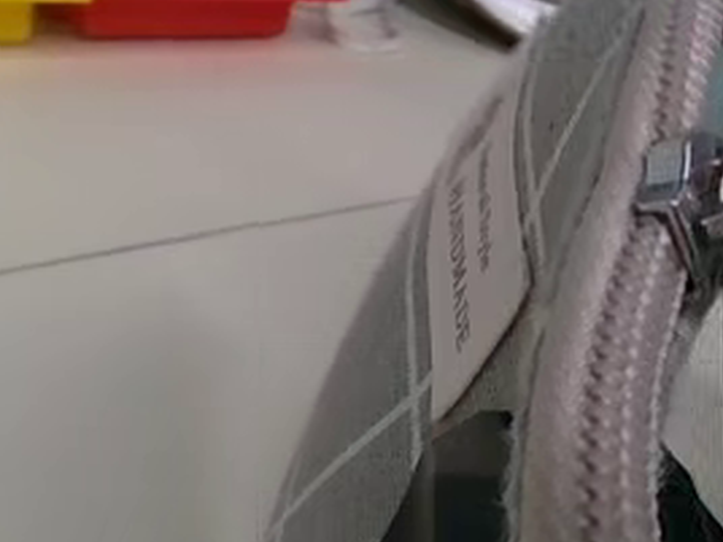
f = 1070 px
Q: Can you tell me whether the spot at (316, 63) or the spot at (176, 494) is closer to the camera?
A: The spot at (176, 494).
Q: Is the spot at (484, 373) nearer to the point the photo was taken from than the spot at (33, 505)? (yes/no)
A: Yes.
Q: What's the length of the vector from the spot at (176, 494) to the spot at (222, 529)?
A: 13 mm.
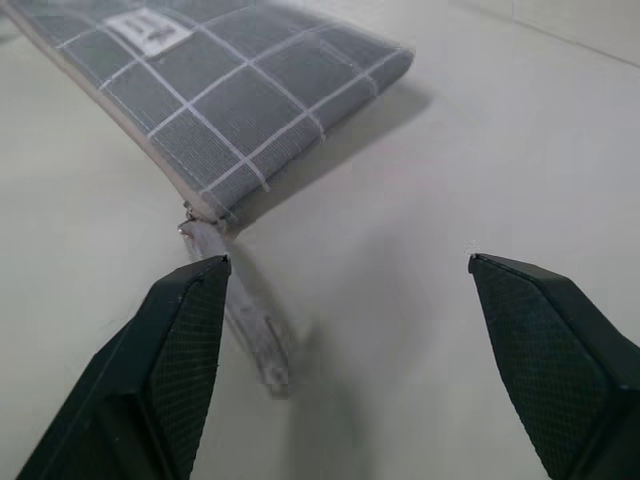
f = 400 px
Q: Can you tell me whether the spot at (365, 388) or the spot at (314, 251) is closer to the camera?
A: The spot at (365, 388).
Q: Is the spot at (262, 161) nearer to the point the photo was taken from than the spot at (358, 42)? (yes/no)
A: Yes.
Q: What's the length of the vector from the spot at (262, 161) to the spot at (365, 388)?
A: 91 mm.
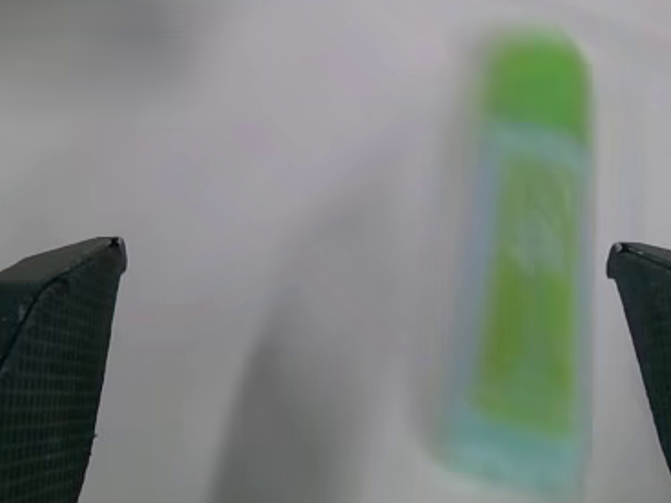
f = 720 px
Q: Can you tell me whether the spot at (549, 174) or the spot at (403, 467) is closer to the camera?
A: The spot at (403, 467).
Q: Is the spot at (376, 263) nearer to the point the photo was taken from than the spot at (28, 483)? (yes/no)
A: No.
Q: What's the length of the vector from the spot at (502, 398) to the spot at (553, 51)?
A: 119 mm.
